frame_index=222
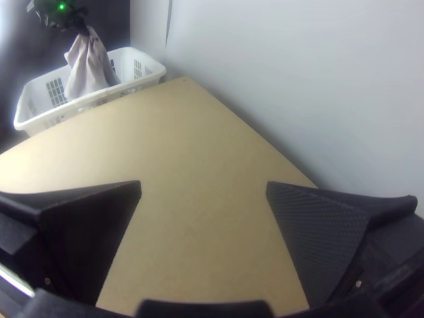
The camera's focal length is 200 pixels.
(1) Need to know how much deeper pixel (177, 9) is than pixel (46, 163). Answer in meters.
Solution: about 0.348 metres
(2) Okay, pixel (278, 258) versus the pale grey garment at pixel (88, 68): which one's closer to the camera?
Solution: pixel (278, 258)
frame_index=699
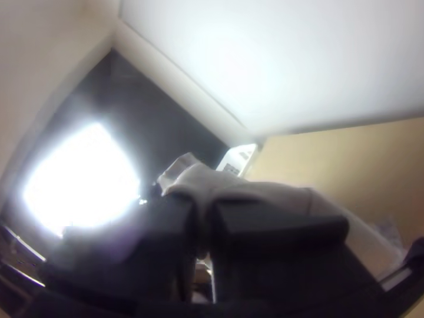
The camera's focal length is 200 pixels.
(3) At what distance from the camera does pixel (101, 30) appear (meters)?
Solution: about 1.203 metres
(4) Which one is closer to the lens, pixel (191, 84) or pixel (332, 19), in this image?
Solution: pixel (332, 19)
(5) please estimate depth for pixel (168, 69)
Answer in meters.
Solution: about 1.390 metres
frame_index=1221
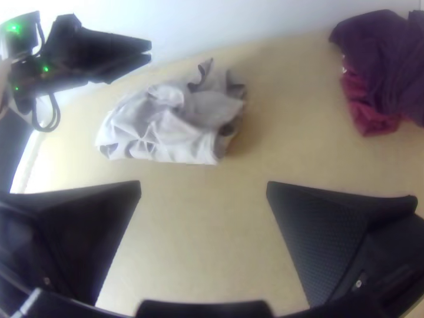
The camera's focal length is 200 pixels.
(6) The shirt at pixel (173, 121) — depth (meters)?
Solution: about 0.284 metres
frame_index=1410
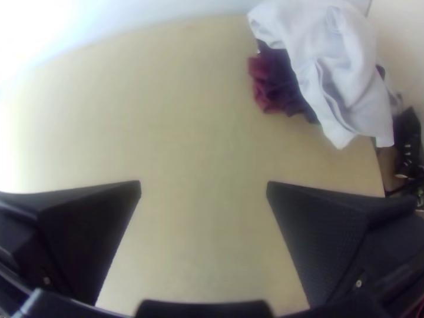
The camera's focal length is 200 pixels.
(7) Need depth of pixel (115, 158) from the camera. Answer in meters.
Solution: about 0.297 metres
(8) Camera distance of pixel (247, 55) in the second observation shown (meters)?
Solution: about 0.842 metres
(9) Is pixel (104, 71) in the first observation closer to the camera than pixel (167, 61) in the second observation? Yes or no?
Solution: yes
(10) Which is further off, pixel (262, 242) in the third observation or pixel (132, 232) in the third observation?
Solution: pixel (132, 232) in the third observation
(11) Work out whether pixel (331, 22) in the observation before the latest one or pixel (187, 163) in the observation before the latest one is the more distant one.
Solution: pixel (331, 22) in the observation before the latest one
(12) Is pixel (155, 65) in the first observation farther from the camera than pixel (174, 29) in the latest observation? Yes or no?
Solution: yes
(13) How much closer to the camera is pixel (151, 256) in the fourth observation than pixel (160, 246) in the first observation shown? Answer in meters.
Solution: 0.093 metres
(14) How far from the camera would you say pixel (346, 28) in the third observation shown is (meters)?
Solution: about 0.255 metres
